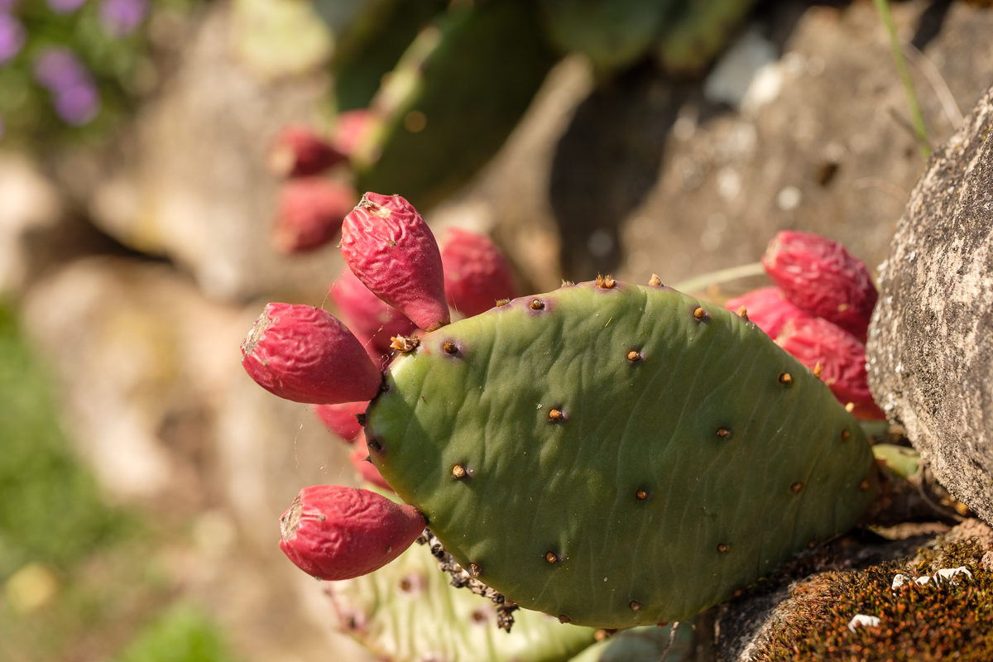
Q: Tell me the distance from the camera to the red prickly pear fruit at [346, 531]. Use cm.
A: 30.6
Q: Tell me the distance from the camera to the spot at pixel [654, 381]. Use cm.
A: 33.0
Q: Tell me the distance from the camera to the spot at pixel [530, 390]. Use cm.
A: 32.1
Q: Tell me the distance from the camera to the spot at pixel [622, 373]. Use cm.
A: 32.6
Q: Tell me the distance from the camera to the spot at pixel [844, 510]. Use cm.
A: 36.6
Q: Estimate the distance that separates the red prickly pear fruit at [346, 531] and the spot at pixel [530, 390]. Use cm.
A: 5.5
